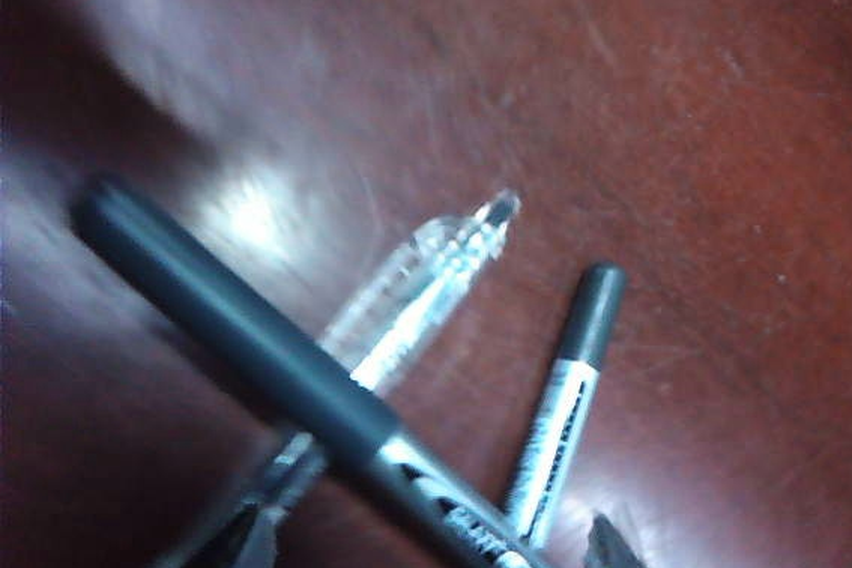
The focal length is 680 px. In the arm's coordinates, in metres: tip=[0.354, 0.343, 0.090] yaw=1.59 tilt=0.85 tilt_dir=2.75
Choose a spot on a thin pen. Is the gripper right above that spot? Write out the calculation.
Thin pen: at (562, 410)
Where the gripper would land: (399, 511)
Error right in the picture ≈ 0.036 m
Error up in the picture ≈ 0.016 m
Picture right, in the arm's axes = (cos(yaw), sin(yaw)) = (cos(1.59), sin(1.59)) = (-0.019, 1.000)
Picture up, in the arm's axes = (-sin(yaw), cos(yaw)) = (-1.000, -0.019)
Move = error right × picture right + error up × picture up = 0.036 × (-0.019, 1.000) + 0.016 × (-1.000, -0.019) = (-0.017, 0.036) m
New position = tip + move = (0.354, 0.343) + (-0.017, 0.036) = (0.337, 0.379) m
Distance to move = √((-0.017)² + 0.036²) = 0.040 m
Lined up (within 0.02 m)? 0.040 ≥ 0.02, so no
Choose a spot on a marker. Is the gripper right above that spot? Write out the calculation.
Marker: at (286, 380)
Where the gripper would land: (399, 511)
Error right in the picture ≈ -0.019 m
Error up in the picture ≈ 0.020 m
Picture right, in the arm's axes = (cos(yaw), sin(yaw)) = (cos(1.59), sin(1.59)) = (-0.019, 1.000)
Picture up, in the arm's axes = (-sin(yaw), cos(yaw)) = (-1.000, -0.019)
Move = error right × picture right + error up × picture up = -0.019 × (-0.019, 1.000) + 0.020 × (-1.000, -0.019) = (-0.020, -0.019) m
New position = tip + move = (0.354, 0.343) + (-0.020, -0.019) = (0.334, 0.324) m
Distance to move = √((-0.020)² + (-0.019)²) = 0.028 m
Lined up (within 0.02 m)? 0.028 ≥ 0.02, so no
